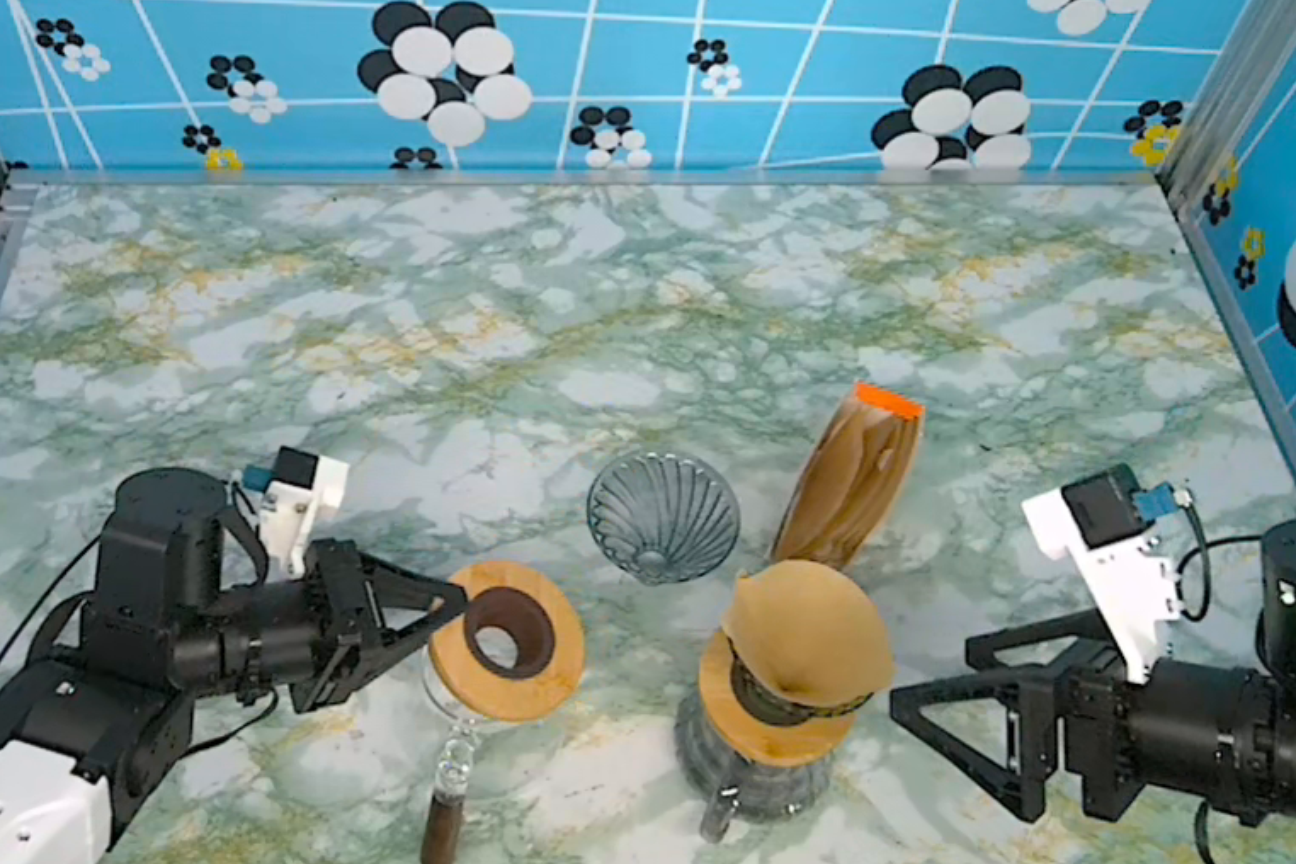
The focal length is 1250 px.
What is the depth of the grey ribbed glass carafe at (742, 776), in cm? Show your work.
Actual span ≈ 9.4 cm
Edge pixels: (674, 745), (809, 806)
Span in pixels = √((809 − 674)² + (806 − 745)²) = 148 px
Distance = focal length × actual span / span in pixels = 1250 × 9.4 / 148 = 79.4 cm
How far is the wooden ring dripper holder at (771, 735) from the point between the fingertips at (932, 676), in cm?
16.8
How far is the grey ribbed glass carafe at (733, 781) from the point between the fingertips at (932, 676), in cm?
20.2
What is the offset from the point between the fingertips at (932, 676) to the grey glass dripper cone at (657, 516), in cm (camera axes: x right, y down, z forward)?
-10.4, -2.6, 31.0
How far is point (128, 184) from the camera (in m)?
1.223
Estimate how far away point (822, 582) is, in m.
0.777
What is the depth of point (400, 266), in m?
1.167
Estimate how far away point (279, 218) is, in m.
1.196
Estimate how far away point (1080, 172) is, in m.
1.243
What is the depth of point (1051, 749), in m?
0.546
